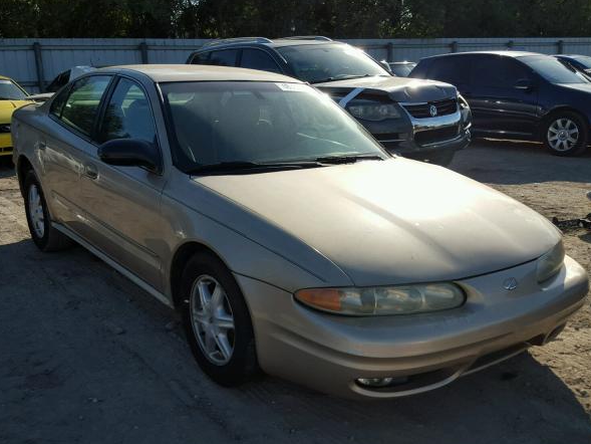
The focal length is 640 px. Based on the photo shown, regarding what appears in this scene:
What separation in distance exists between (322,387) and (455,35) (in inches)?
1377

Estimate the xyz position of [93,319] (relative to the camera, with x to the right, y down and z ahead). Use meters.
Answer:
(-1.29, 0.63, 4.13)

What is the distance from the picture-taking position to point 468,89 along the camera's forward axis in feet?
37.4

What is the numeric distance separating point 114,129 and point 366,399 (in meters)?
2.56

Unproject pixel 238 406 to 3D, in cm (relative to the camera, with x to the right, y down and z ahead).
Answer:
(-27, 89, 309)

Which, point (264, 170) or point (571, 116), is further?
point (571, 116)

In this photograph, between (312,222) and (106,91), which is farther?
(106,91)

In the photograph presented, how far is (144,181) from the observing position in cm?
371

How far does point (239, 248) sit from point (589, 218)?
4.13 meters

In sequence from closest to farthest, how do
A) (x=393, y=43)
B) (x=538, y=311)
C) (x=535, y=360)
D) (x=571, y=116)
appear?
1. (x=538, y=311)
2. (x=535, y=360)
3. (x=571, y=116)
4. (x=393, y=43)

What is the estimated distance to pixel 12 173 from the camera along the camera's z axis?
9.73m

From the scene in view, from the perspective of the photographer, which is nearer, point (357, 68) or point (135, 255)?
point (135, 255)

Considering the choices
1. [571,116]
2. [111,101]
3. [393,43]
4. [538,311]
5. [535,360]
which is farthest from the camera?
[393,43]

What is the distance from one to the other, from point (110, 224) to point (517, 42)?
26.0 m

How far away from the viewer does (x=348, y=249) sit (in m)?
2.79

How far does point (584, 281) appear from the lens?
126 inches

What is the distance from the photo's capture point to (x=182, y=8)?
92.2ft

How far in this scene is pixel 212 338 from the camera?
327 centimetres

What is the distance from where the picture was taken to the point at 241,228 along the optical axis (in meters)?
3.01

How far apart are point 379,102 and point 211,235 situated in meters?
4.84

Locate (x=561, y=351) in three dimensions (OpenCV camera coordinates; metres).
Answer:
(1.48, 0.72, 3.57)

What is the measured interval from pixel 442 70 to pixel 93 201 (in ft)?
28.9

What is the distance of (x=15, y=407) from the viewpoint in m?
3.11
